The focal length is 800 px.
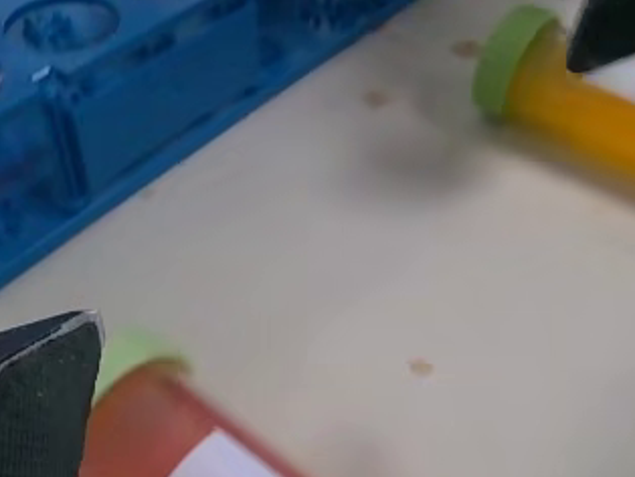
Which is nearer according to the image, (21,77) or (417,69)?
(21,77)

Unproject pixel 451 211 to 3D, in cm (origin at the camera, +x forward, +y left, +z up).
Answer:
(21.4, -3.6, 0.7)

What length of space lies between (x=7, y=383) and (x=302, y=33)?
21.2 cm

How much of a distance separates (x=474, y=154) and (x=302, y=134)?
51mm

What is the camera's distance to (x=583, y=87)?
0.219m

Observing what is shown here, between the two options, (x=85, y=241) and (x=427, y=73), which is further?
(x=427, y=73)

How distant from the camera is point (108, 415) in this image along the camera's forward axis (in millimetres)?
139

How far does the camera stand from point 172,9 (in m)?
0.202

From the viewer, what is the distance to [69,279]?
0.193 m

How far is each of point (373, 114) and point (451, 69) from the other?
37 millimetres

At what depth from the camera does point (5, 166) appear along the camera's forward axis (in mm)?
216

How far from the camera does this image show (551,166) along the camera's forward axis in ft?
0.751

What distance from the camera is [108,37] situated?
7.52 inches

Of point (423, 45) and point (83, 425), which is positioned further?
point (423, 45)

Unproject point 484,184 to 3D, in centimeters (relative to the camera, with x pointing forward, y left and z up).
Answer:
(22.2, -4.6, 1.5)

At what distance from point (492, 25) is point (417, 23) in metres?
0.026

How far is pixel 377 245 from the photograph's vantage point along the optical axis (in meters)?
0.204

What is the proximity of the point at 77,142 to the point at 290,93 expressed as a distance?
8.1cm

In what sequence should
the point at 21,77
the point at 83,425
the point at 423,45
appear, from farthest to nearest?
the point at 423,45, the point at 21,77, the point at 83,425

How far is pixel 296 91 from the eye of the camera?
0.254 m

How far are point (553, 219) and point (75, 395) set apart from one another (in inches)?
6.01

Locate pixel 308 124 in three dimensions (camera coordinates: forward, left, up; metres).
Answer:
(0.242, 0.003, 0.034)

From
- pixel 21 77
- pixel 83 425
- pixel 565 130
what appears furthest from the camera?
pixel 565 130
